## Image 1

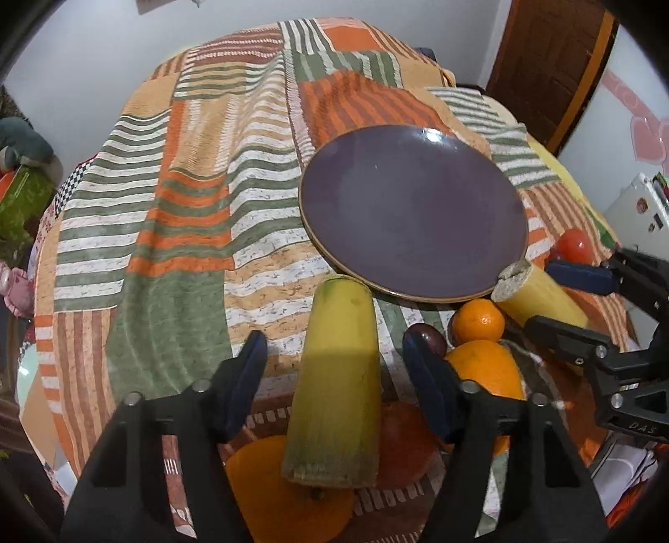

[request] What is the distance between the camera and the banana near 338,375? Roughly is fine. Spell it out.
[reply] Four inches
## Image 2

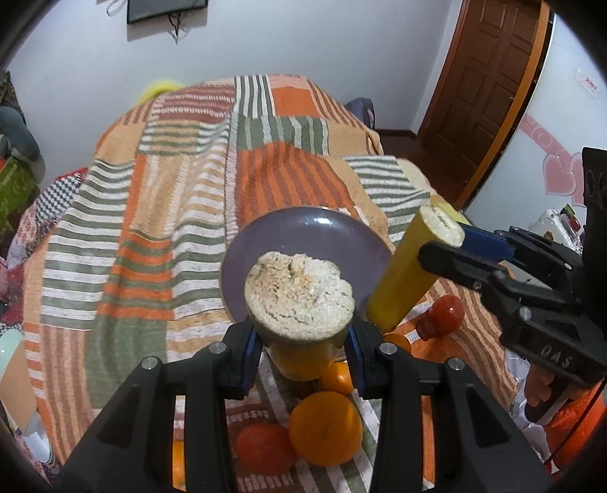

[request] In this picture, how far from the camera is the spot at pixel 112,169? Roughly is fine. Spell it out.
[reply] Eleven inches
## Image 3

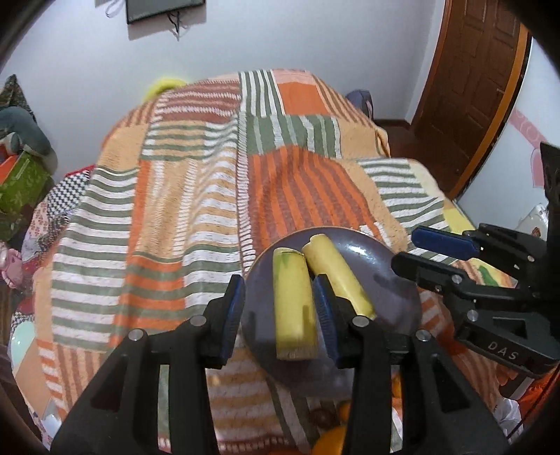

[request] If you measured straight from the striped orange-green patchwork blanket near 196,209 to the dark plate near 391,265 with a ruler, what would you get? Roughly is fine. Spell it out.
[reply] Nine inches
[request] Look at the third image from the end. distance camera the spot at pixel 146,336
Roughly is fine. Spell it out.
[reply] Five inches
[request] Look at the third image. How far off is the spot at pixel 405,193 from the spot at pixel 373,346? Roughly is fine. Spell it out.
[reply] Thirteen inches
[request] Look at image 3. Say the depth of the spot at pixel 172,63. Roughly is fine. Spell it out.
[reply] Thirty-one inches
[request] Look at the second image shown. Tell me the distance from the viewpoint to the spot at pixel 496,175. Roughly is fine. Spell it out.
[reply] Thirty-five inches
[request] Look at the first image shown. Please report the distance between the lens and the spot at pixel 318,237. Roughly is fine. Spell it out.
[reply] Seven inches
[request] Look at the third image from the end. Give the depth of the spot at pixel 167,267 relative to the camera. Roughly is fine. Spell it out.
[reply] Seven inches
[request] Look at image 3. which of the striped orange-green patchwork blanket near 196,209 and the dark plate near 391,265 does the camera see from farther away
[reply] The striped orange-green patchwork blanket
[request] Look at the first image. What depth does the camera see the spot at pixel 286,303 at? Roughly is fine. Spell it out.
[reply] Six inches
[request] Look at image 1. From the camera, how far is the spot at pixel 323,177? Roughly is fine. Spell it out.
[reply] Eight inches
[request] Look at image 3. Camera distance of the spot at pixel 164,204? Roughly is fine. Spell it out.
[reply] Eleven inches
